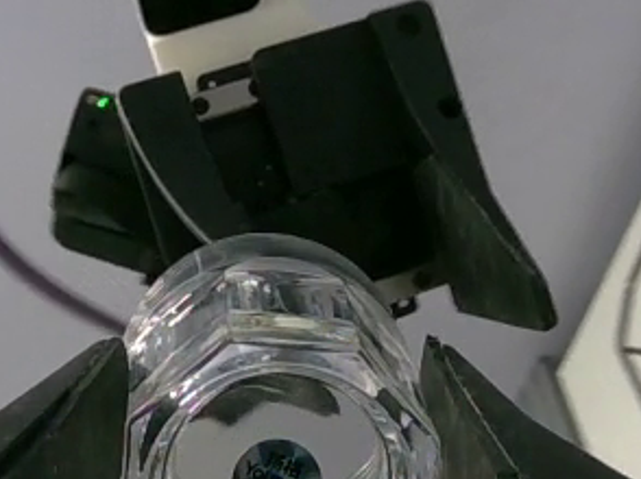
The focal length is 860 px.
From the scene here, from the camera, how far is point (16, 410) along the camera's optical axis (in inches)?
4.21

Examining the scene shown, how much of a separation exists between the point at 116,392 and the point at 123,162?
0.219 m

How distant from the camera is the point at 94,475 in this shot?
0.122m

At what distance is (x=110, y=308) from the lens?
2.634 ft

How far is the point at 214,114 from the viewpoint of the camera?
28.1 cm

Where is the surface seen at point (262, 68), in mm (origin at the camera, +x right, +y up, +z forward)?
(-19, 55, 276)

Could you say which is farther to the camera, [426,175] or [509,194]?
[509,194]

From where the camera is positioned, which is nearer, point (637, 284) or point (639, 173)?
point (637, 284)

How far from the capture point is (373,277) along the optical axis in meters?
0.292

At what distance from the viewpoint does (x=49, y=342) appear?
0.833m

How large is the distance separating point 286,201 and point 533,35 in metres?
0.471

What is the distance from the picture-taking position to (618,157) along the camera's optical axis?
0.747 m

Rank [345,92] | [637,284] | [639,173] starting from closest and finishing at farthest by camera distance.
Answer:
[345,92] → [637,284] → [639,173]

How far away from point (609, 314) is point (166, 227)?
0.567 meters

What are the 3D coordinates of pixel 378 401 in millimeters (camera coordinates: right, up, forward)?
(9, -25, 133)

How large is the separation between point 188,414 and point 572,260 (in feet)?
2.342

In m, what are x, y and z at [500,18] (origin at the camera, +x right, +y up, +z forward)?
(0.142, 0.175, 0.685)

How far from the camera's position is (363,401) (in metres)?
0.133

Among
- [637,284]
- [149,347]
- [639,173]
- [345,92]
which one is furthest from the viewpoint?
[639,173]

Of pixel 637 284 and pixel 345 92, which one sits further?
pixel 637 284

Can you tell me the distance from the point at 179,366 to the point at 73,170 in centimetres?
22.3

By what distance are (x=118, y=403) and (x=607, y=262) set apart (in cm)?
72.7

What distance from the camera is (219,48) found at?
29.3 cm
